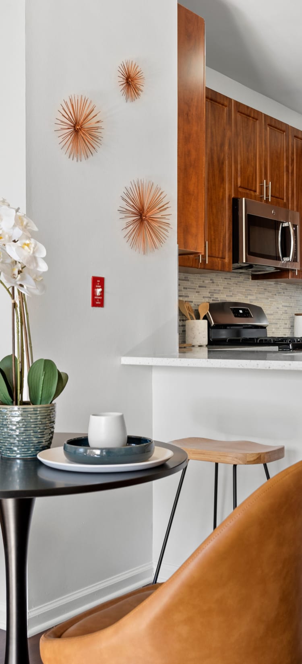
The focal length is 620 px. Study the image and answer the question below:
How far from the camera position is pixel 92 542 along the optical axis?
8.31ft

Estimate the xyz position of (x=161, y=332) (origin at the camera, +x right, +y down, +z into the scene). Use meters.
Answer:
(0.05, 0.00, 2.93)

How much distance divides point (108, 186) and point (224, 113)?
5.43ft

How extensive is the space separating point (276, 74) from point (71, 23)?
2.22m

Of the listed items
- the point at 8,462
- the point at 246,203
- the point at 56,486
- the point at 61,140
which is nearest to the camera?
the point at 56,486

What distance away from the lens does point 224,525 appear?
0.97 meters

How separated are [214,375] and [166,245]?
0.72 m

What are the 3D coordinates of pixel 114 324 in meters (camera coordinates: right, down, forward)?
(-0.16, -0.03, 2.66)

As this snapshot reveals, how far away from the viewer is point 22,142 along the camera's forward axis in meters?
2.28

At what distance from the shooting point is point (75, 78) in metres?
2.48

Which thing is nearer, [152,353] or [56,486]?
[56,486]

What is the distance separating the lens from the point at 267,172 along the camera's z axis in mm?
4379

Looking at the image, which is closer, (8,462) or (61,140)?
(8,462)

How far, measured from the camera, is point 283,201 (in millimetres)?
4562

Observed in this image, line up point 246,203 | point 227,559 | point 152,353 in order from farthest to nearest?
point 246,203, point 152,353, point 227,559

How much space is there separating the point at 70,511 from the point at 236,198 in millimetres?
2410

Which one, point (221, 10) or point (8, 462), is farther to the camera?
point (221, 10)

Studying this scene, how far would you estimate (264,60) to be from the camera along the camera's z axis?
404 centimetres

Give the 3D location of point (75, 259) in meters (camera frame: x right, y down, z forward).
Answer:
(-0.30, -0.29, 2.47)

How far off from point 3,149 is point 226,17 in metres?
1.84

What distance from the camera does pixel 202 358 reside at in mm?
2389

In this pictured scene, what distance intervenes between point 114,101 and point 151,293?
852 millimetres

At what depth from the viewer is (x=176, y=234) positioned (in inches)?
119
